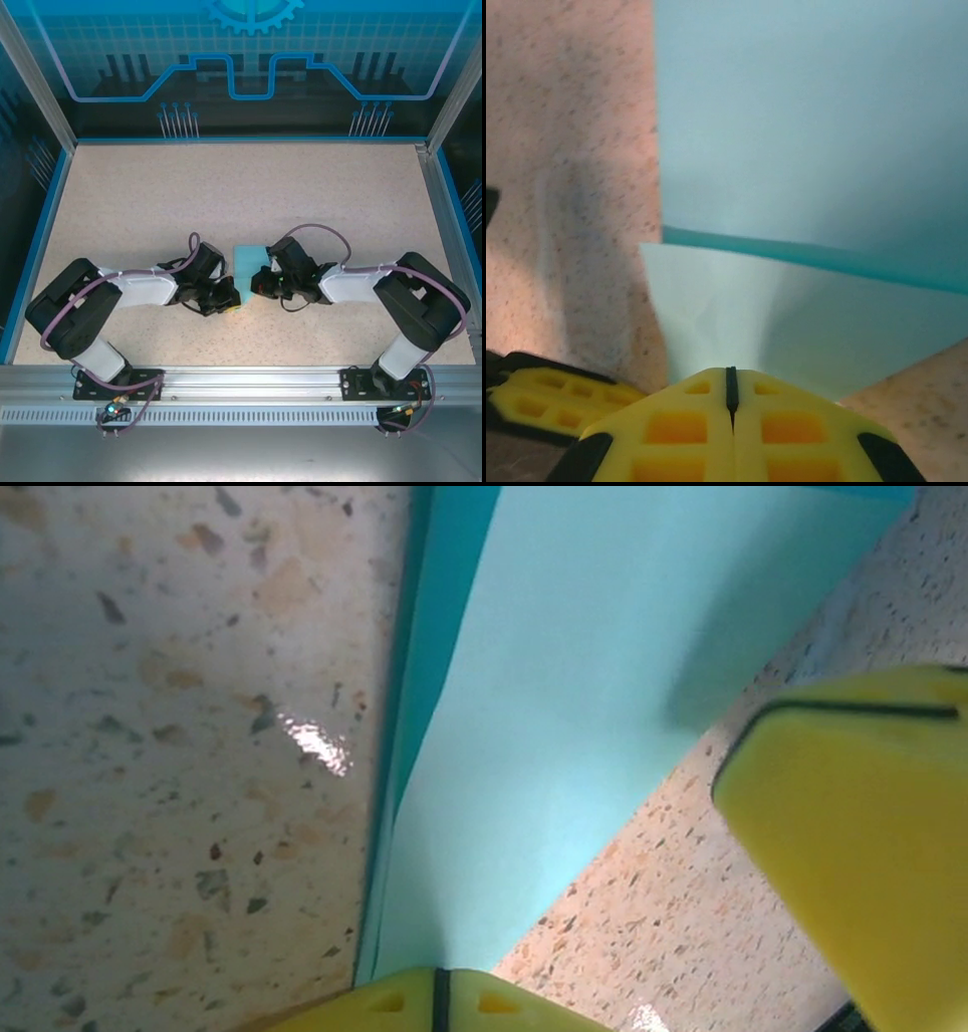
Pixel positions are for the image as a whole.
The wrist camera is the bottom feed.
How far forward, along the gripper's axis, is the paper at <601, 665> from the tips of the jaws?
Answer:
1.3 centimetres
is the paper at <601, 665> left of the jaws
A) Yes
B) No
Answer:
B
